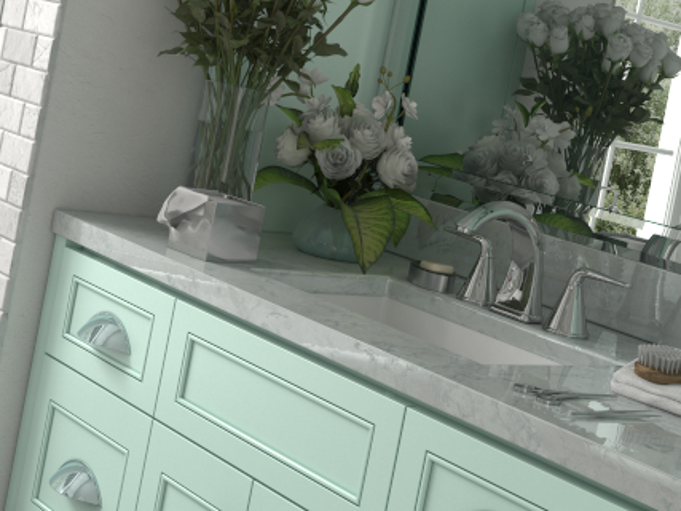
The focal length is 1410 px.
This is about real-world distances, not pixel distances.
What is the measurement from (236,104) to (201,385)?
1.85ft

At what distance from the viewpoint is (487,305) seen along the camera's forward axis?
2.61 m

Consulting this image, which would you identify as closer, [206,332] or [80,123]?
[206,332]

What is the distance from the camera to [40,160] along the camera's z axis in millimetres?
2729

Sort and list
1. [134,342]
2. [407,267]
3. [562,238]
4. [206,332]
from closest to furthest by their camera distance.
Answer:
[206,332]
[134,342]
[562,238]
[407,267]

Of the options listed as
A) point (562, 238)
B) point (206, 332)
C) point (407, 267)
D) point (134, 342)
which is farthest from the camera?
point (407, 267)

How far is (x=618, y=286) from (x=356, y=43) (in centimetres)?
85

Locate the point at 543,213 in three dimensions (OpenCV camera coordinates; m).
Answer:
(0.39, -0.08, 2.75)

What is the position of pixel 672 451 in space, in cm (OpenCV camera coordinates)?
(41, 24, 176)

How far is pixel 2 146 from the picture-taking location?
281 cm

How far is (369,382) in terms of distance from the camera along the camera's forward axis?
2.12 metres

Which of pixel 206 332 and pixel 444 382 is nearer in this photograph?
pixel 444 382

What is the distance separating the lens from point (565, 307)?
2452 mm

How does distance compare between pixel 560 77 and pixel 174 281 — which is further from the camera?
pixel 560 77

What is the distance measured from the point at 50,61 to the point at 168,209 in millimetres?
406

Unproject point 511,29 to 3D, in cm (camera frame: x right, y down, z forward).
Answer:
(35, -46, 286)

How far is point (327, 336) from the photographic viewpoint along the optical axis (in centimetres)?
212

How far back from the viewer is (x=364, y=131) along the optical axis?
2.75m

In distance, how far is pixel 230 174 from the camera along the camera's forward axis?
267 cm

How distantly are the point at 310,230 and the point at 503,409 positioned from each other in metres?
1.04

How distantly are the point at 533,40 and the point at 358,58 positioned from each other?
1.46ft

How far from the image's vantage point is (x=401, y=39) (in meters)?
3.09

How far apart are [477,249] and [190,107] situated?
659mm
